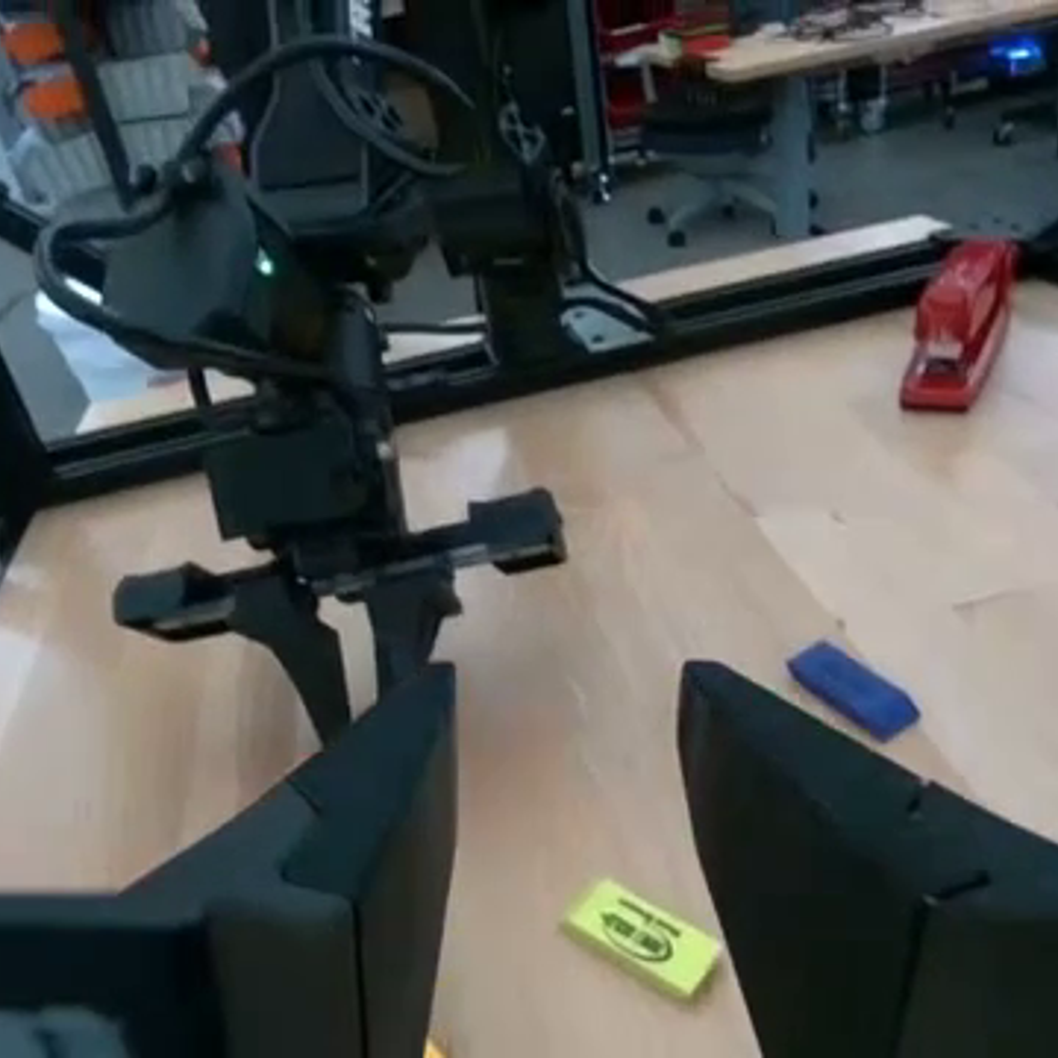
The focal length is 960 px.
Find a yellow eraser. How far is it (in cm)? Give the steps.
Position in the image: (630, 930)
Edge pixels: (580, 903), (708, 975)
Size in pixels = sqrt((708 - 580)^2 + (975 - 903)^2) = 147 px
Real size: about 4.4 cm
Depth = focal length * real size / size in pixels = 960 * 4.4 / 147 = 28.7 cm
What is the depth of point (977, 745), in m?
0.336
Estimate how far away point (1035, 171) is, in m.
3.358
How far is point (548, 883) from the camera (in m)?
0.319
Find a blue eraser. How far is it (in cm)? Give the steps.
Position in the image: (877, 706)
Edge pixels: (803, 653), (906, 726)
Size in pixels = sqrt((906 - 803)^2 + (726 - 653)^2) = 126 px
Real size: about 4.7 cm
Depth = focal length * real size / size in pixels = 960 * 4.7 / 126 = 35.8 cm
